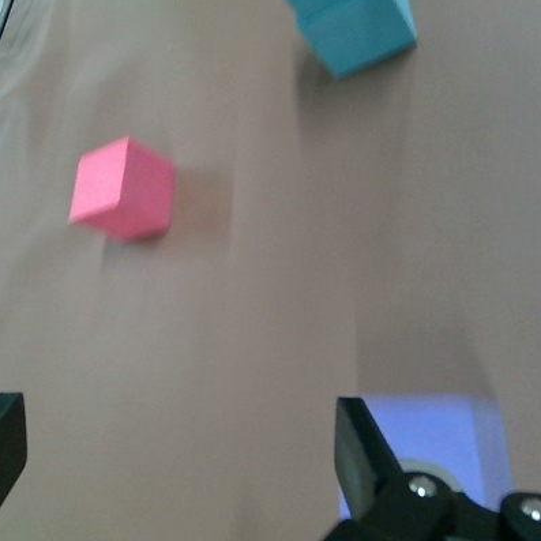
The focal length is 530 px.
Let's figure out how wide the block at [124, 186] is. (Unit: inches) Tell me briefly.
The physical width of the block at [124, 186] comes out to 3.1 inches.
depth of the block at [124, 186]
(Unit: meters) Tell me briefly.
From the viewpoint of this photo, the block at [124, 186] is 0.398 meters away.
